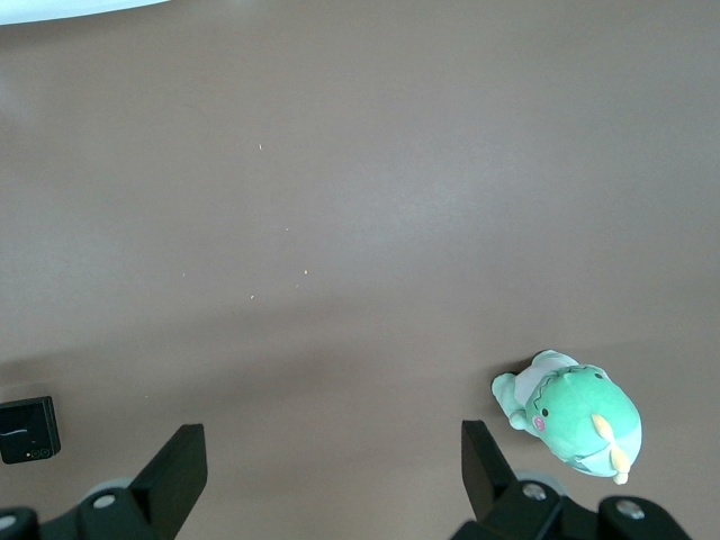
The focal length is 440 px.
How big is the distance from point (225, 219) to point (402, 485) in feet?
1.460

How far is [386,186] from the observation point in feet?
1.918

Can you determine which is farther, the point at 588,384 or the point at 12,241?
the point at 12,241

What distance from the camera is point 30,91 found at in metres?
0.576

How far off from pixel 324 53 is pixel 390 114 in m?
0.118

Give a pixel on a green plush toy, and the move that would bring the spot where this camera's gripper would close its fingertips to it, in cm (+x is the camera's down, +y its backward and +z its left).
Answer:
(574, 420), offset (8.7, -26.2, -21.9)

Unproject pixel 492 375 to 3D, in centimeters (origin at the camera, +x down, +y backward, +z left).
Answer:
(14.3, -60.2, -18.0)

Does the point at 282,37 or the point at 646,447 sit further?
the point at 646,447

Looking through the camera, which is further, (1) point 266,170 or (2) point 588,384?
(1) point 266,170

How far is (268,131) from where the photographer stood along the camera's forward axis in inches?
22.81

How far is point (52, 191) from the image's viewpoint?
23.06 inches

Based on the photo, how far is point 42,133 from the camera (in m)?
0.580

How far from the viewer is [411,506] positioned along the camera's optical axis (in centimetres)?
61.6

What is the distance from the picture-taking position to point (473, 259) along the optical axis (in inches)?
23.30

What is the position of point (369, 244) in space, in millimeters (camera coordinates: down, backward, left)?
(-37, -591, -9)

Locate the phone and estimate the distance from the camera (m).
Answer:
(28,428), 0.593 m

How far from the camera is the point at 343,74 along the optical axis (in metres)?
0.574

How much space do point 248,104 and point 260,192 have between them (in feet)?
0.389

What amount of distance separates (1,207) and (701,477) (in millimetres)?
1043
